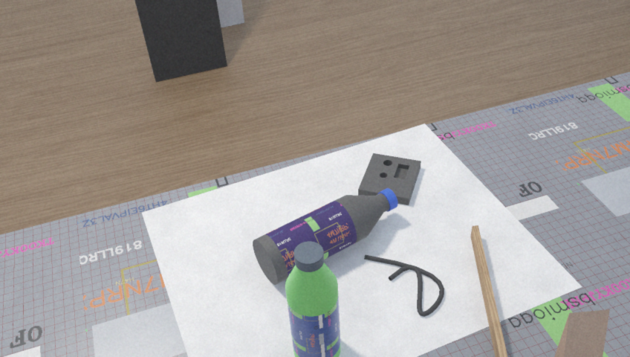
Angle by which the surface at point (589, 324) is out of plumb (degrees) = 17
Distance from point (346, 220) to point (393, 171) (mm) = 167
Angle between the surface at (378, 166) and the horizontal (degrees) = 0
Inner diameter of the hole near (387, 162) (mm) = 14
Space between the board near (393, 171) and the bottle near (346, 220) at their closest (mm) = 20
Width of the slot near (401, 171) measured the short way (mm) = 17
